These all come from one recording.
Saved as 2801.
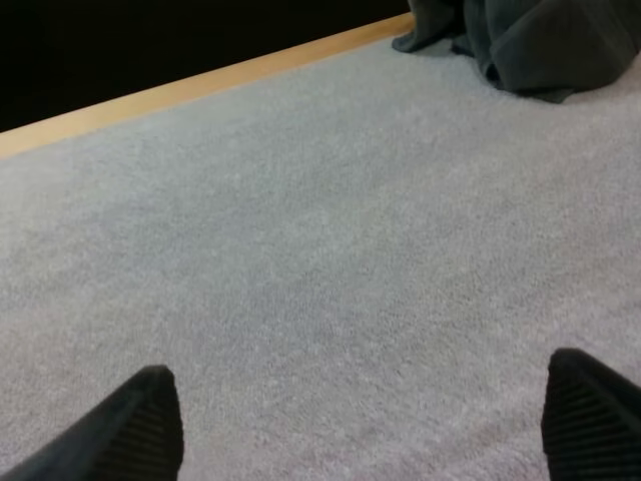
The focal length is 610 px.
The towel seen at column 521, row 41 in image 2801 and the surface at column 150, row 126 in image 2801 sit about 37 cm from each other.
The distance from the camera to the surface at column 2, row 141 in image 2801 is 63 cm.
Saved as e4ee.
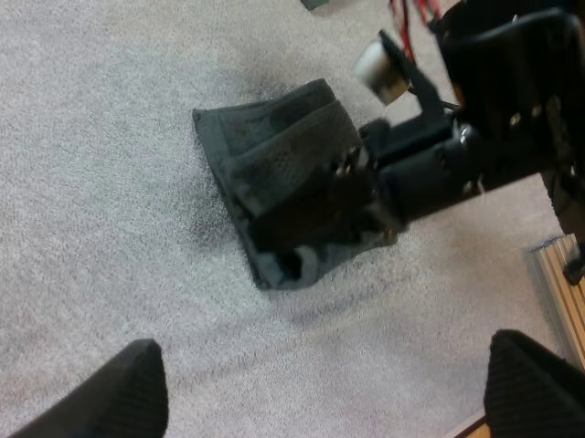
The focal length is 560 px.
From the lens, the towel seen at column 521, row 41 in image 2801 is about 57 cm away.
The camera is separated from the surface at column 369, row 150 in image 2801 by 56 cm.
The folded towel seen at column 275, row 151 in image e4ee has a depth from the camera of 46 cm.
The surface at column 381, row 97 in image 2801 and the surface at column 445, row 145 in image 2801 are 11 cm apart.
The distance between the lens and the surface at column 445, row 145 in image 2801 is 55 cm.
